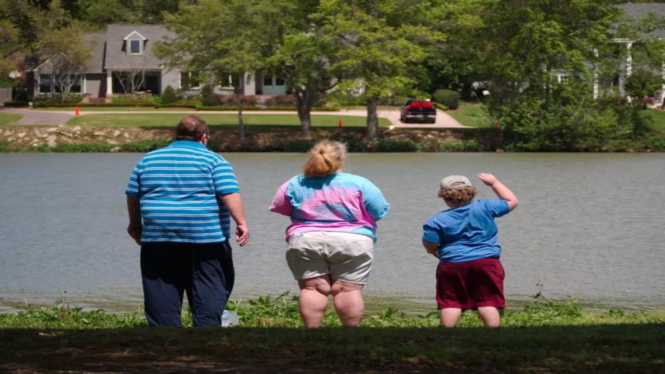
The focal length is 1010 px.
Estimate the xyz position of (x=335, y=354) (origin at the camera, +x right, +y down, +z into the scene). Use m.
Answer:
(0.02, 0.98, 5.90)

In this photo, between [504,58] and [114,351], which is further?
[504,58]

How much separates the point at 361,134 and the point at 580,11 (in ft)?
36.6

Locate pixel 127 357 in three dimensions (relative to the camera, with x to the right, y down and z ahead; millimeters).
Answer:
(-1193, 989, 5895)

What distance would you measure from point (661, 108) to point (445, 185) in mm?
55305

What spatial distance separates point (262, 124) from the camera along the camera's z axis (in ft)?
168

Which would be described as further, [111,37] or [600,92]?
[111,37]

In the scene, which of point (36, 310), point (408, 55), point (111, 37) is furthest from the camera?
point (111, 37)

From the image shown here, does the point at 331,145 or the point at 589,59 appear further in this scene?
the point at 589,59

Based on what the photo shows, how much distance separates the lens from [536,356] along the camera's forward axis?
19.2 ft

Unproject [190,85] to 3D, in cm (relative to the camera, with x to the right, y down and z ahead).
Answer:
(-879, -627, 6275)

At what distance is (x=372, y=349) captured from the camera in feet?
19.6

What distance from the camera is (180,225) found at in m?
7.12

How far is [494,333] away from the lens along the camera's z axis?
6.71 metres

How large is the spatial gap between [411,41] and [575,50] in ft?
23.2

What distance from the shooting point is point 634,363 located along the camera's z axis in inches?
224

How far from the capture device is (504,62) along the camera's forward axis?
4469cm

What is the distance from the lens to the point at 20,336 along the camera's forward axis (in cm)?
660

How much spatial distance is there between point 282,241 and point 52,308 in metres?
7.39

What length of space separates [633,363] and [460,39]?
137 ft

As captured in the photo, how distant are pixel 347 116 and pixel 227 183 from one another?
4971 centimetres

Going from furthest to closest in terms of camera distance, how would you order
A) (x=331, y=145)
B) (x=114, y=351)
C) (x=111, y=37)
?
1. (x=111, y=37)
2. (x=331, y=145)
3. (x=114, y=351)

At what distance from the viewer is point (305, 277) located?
24.9ft
